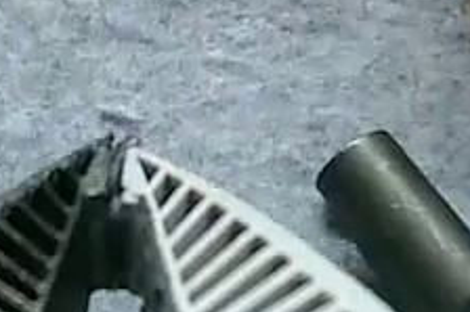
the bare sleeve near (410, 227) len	3.5 cm
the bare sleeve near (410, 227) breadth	1.8 cm
